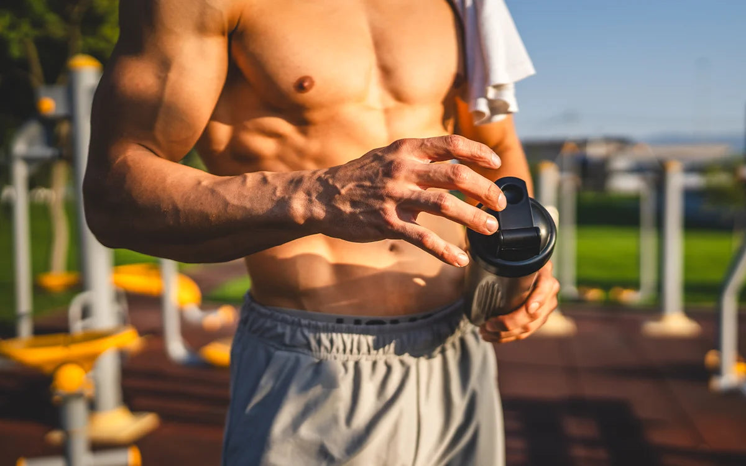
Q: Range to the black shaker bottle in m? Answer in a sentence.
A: From where the picture was taken, the black shaker bottle is about 1.12 meters away.
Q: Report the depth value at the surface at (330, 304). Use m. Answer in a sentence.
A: From the lens, the surface at (330, 304) is about 1.31 meters away.
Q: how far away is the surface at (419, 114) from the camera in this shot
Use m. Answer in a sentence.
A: The photo places the surface at (419, 114) at a depth of 1.34 meters.
